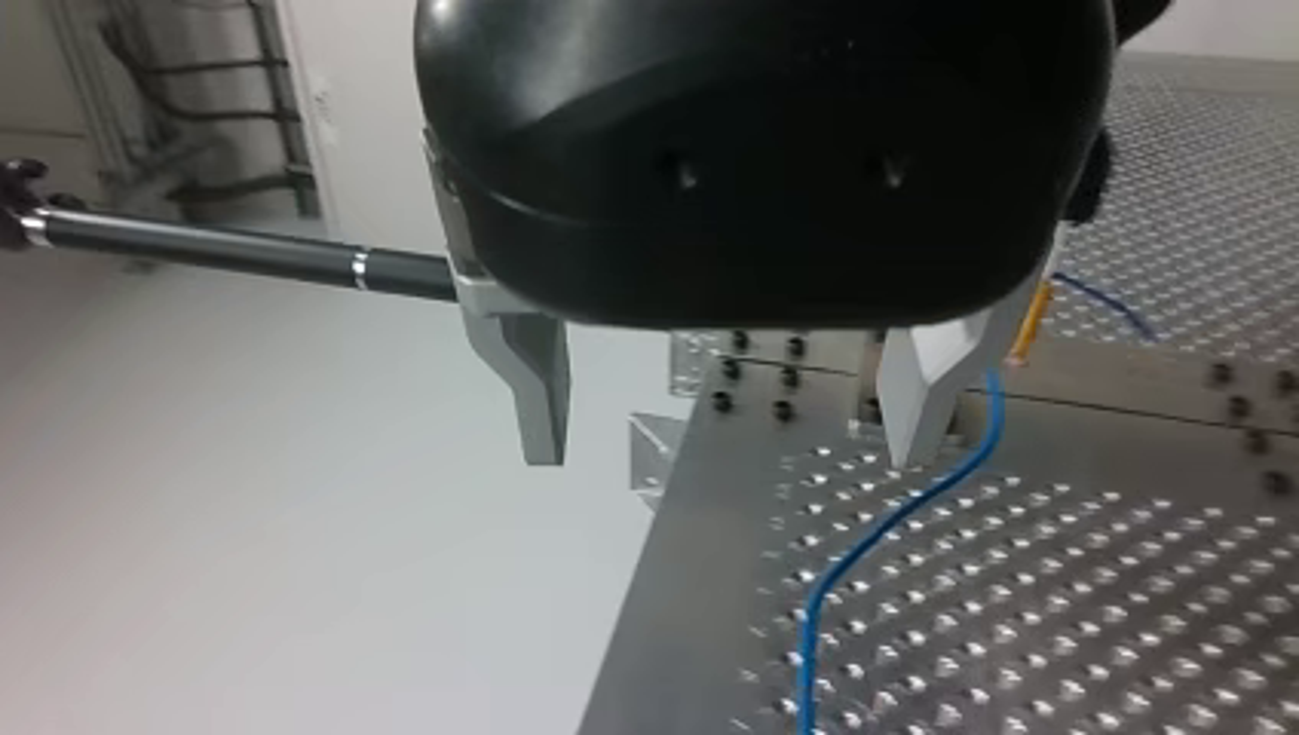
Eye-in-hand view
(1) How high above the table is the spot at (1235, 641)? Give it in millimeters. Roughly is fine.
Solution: Its height is 0 mm.
